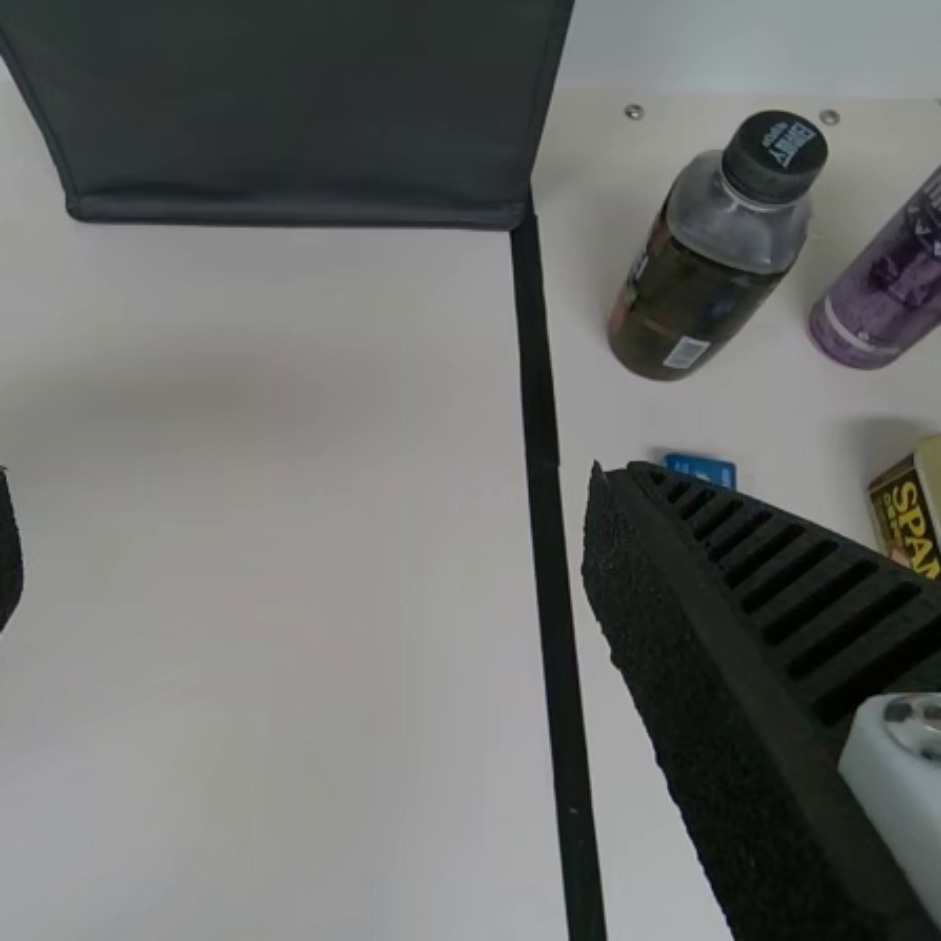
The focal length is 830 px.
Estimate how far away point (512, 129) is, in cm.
47.4
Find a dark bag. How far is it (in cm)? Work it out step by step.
Pixel: (213, 76)
Edge pixels: (15, 79), (552, 79)
Span in the image = 552 - 15 = 537 px
Physical span ~ 29.0 cm
Distance from the camera = focal length * physical span / span in the image = 830 * 29.0 / 537 = 44.8 cm
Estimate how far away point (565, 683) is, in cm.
42.2
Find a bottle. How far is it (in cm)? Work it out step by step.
Pixel: (731, 224)
Edge pixels: (658, 214), (782, 277)
Span in the image = sqrt((782 - 658)**2 + (277 - 214)**2) = 139 px
Physical span ~ 6.6 cm
Distance from the camera = focal length * physical span / span in the image = 830 * 6.6 / 139 = 39.4 cm
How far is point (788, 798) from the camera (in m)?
0.063
